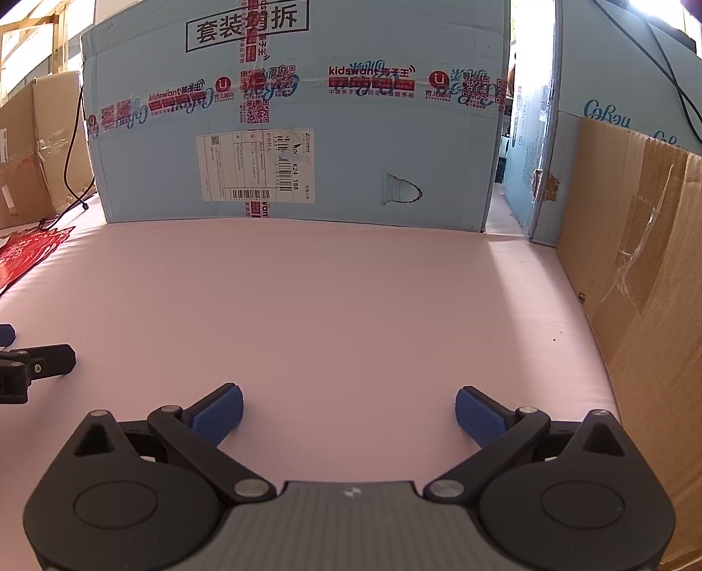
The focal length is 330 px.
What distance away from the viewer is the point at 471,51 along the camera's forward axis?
0.714 feet

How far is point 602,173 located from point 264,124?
29.0cm

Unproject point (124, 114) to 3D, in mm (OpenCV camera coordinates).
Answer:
(-257, -202, 279)

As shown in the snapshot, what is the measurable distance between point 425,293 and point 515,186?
0.245m

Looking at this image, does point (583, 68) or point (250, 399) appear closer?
point (250, 399)

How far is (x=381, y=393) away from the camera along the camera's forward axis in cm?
15.4

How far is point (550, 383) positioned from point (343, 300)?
0.450 feet

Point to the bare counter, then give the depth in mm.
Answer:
(349, 298), 219 mm

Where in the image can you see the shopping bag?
(24, 255)

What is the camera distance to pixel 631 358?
5.10 inches

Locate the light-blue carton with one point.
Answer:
[305, 110]

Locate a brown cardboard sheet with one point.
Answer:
(639, 284)

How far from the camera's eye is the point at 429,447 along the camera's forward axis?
128 mm

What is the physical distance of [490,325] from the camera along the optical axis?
0.196 m

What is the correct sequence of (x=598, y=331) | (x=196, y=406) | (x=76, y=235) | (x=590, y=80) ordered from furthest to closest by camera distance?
(x=76, y=235), (x=590, y=80), (x=598, y=331), (x=196, y=406)

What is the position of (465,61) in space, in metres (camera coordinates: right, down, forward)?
(0.096, -0.192, 0.224)

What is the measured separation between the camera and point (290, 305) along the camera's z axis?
0.695ft

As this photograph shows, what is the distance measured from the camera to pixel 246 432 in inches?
5.23

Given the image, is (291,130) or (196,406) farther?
(291,130)

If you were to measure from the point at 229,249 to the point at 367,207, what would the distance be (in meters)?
0.133

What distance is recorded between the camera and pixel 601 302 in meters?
0.179
